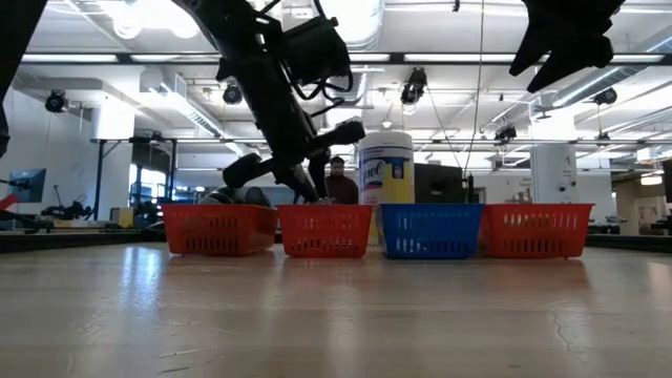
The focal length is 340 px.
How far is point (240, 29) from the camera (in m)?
0.384
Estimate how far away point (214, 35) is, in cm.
39.2
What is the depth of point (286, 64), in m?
0.421
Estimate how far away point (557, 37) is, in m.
0.382
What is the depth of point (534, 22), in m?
0.400
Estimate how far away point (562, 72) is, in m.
0.448
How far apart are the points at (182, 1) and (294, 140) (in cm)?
20.7
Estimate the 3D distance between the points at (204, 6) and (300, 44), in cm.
11.6
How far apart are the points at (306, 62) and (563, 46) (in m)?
0.344
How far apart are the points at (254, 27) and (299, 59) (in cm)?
5.9
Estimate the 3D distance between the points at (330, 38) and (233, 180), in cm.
20.7
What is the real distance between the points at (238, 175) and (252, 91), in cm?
10.5
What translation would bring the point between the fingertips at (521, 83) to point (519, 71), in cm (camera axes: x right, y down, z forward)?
-1.9, -0.5, -3.1
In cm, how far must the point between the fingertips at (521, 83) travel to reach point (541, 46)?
6.1
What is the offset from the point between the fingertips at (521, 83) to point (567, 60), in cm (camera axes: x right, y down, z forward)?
5.9, -2.9, -0.4
